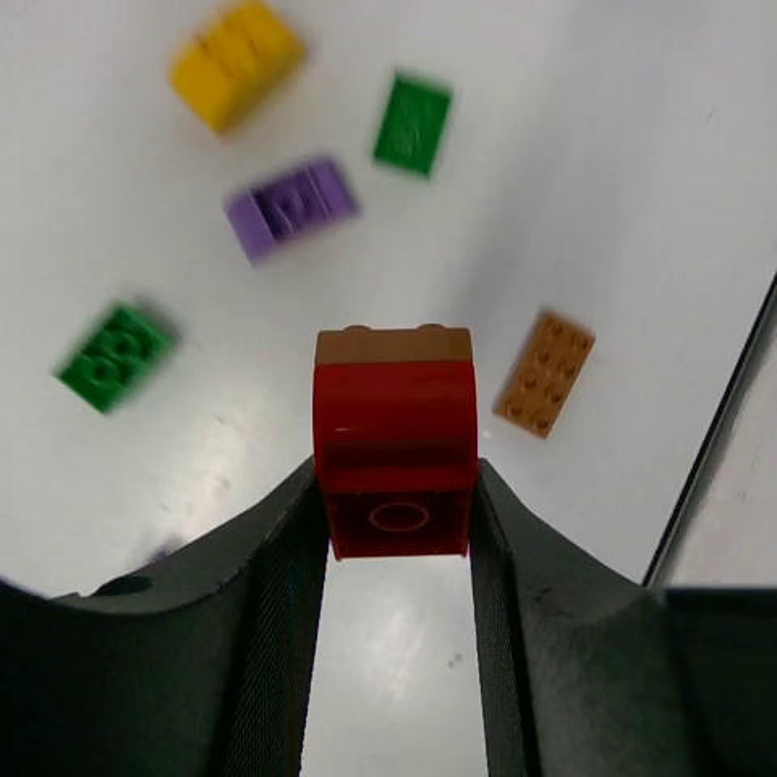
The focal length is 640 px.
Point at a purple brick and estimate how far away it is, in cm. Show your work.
Pixel: (274, 211)
Edges: (237, 230), (343, 182)
Apparent size = √((343 - 237)² + (230 - 182)²) = 116 px
Real size ≈ 5.8 cm
Distance from the camera = focal length × real size / apparent size = 640 × 5.8 / 116 = 32.0 cm
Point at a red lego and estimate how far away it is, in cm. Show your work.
Pixel: (392, 389)
Edges: (315, 444), (477, 439)
Apparent size = √((477 - 315)² + (444 - 439)²) = 162 px
Real size ≈ 3.1 cm
Distance from the camera = focal length × real size / apparent size = 640 × 3.1 / 162 = 12.2 cm
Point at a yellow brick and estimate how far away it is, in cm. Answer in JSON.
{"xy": [245, 49], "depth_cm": 29.2}
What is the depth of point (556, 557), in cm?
8.7
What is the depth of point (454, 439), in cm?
12.1
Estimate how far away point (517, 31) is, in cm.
34.2
